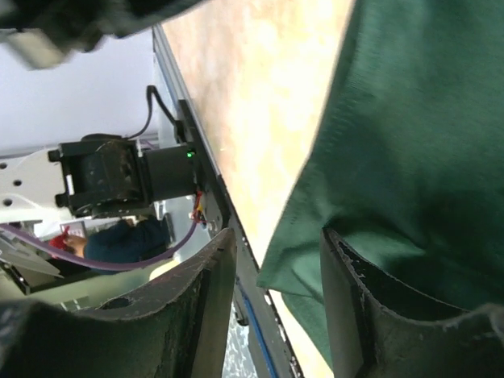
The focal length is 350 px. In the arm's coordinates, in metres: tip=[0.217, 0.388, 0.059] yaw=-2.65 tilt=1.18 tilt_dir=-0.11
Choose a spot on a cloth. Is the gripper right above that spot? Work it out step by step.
Cloth: pixel (464, 176)
Going straight down, the gripper lands at: (334, 222)
Error right in the picture ≈ 0.054 m
Error up in the picture ≈ 0.036 m
Picture right, in the arm's axes = (cos(yaw), sin(yaw)) = (cos(-2.65), sin(-2.65)) = (-0.882, -0.472)
Picture up, in the arm's axes = (-sin(yaw), cos(yaw)) = (0.472, -0.882)
Move = error right · picture right + error up · picture up = 0.054 · (-0.882, -0.472) + 0.036 · (0.472, -0.882) = (-0.031, -0.057) m
Goal = tip + move = (0.217, 0.388) + (-0.031, -0.057) = (0.186, 0.331) m
Length of the move = √((-0.031)² + (-0.057)²) = 0.065 m
Lined up (within 0.02 m)? 0.065 ≥ 0.02, so no
